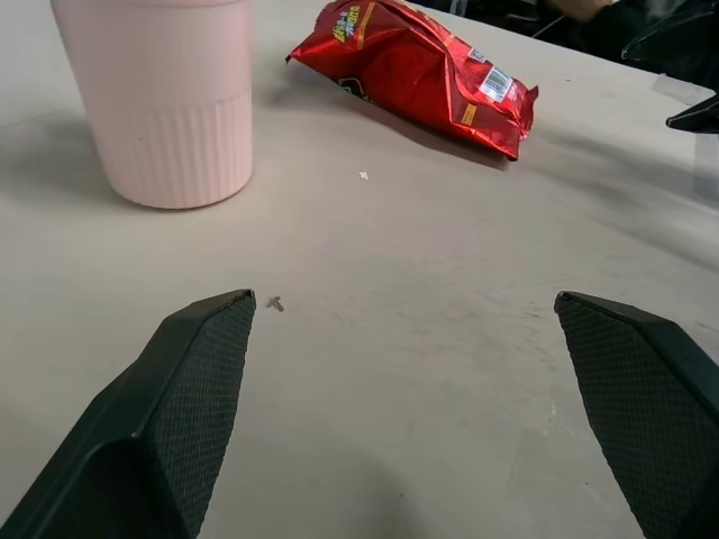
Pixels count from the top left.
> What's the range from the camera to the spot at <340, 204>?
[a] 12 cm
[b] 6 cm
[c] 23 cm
[c] 23 cm
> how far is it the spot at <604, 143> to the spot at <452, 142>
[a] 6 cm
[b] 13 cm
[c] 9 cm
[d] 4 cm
[b] 13 cm
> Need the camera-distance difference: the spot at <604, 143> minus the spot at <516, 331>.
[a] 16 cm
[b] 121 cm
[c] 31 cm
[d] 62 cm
[a] 16 cm
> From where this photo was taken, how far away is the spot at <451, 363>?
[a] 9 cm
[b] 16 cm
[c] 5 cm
[b] 16 cm
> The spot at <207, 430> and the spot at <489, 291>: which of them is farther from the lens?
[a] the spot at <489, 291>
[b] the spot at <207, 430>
[a] the spot at <489, 291>
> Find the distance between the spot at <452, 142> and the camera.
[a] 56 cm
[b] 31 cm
[b] 31 cm
